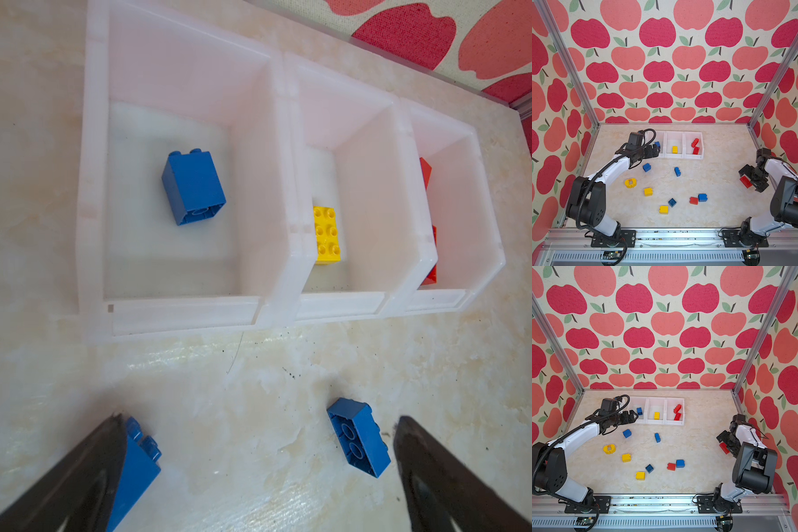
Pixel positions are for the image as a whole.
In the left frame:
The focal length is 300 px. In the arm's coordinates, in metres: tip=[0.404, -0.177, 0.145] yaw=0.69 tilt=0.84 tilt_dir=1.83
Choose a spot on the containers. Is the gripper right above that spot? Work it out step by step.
Containers: pixel (184, 317)
Where the gripper would land: (175, 387)
Error right in the image ~ -0.005 m (as if seen from straight overhead; perspective puts the point's pixel right of the landing spot)
Error up in the image ~ 0.042 m
Image right, in the arm's axes = (cos(yaw), sin(yaw)) = (cos(0.69), sin(0.69)) = (0.771, 0.637)
Image up, in the arm's axes = (-sin(yaw), cos(yaw)) = (-0.637, 0.771)
Move = error right * image right + error up * image up = -0.005 * (0.771, 0.637) + 0.042 * (-0.637, 0.771) = (-0.031, 0.029) m
Goal = tip + move = (0.404, -0.177) + (-0.031, 0.029) = (0.373, -0.148) m
Length of the move = sqrt((-0.031)**2 + 0.029**2) = 0.042 m
Lined up (within 0.02 m)? 0.042 >= 0.02, so no
